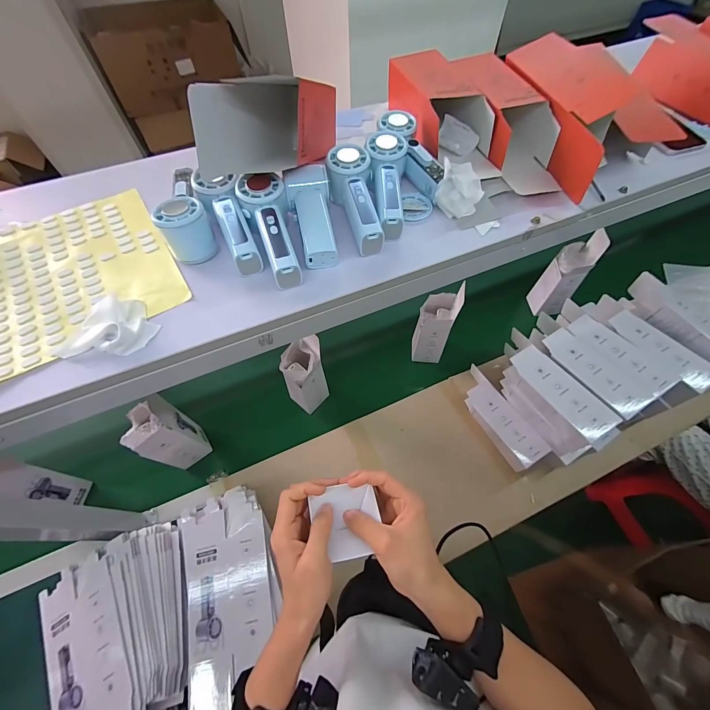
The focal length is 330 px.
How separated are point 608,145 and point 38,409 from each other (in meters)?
0.87

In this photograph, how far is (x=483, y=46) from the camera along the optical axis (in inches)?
46.02

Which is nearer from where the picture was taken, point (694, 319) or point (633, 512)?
point (694, 319)

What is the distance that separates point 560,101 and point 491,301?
1.902ft

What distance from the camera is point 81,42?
1729 mm

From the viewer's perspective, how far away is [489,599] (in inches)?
24.41

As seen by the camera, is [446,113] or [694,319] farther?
[694,319]

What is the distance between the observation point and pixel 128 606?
0.52 m

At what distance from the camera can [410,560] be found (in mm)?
312

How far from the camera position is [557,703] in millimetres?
306

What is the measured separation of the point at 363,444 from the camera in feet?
2.49

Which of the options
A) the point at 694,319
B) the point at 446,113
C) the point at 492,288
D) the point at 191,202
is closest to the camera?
the point at 191,202

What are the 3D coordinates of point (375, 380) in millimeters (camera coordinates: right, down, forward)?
(68, 87, 1100)

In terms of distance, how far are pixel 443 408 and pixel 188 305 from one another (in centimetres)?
60.6

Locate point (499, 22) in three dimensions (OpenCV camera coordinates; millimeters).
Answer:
(500, -1153, 1128)

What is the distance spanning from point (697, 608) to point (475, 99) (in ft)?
4.06

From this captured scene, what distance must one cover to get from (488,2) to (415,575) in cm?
162.9

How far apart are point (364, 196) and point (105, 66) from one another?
2486mm

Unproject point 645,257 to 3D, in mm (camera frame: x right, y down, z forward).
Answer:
(923, -310, 1032)

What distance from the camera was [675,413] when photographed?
77.6 cm

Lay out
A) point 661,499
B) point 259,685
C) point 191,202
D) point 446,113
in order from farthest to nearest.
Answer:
1. point 661,499
2. point 446,113
3. point 191,202
4. point 259,685

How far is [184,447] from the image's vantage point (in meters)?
0.67

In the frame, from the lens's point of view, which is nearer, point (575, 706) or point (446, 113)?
point (575, 706)
